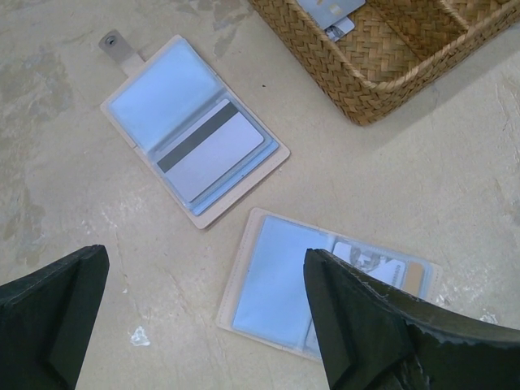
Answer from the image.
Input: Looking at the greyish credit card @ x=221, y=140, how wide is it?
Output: 5.3 cm
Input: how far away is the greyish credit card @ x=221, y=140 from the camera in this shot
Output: 30.9 cm or so.
